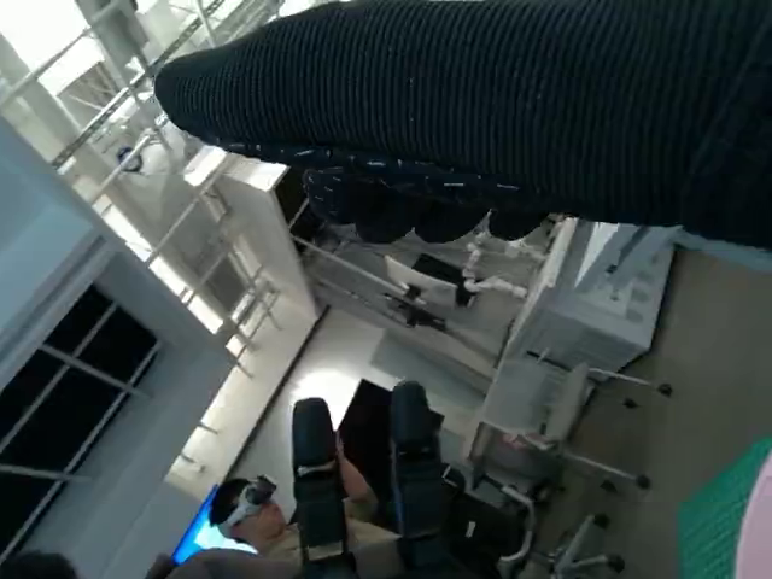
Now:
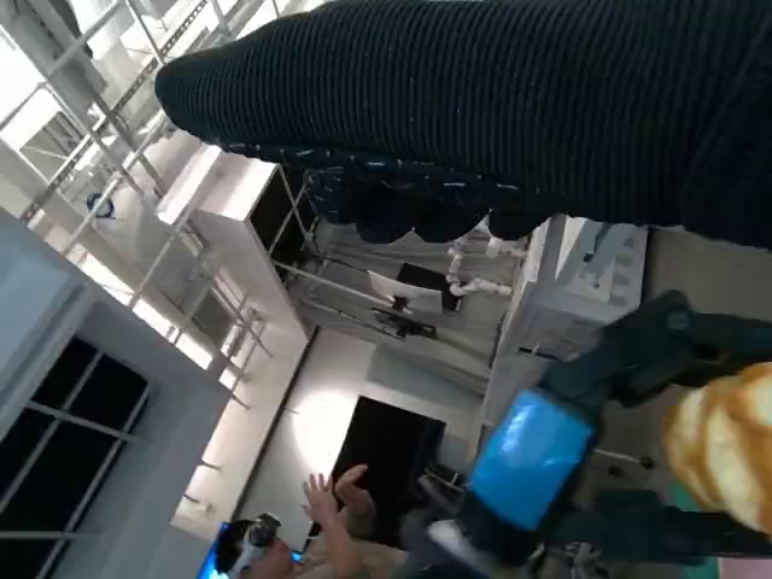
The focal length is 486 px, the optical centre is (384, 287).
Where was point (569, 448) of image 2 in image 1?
moved
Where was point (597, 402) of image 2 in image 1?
moved
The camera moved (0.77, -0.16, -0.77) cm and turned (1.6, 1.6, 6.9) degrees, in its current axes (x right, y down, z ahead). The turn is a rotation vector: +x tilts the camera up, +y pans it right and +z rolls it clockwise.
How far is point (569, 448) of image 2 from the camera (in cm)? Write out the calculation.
In image 1: it moved, so can't triangulate
Estimated depth ≈ 18.3 cm
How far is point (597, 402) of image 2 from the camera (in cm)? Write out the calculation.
In image 1: it moved, so can't triangulate
Estimated depth ≈ 18.9 cm
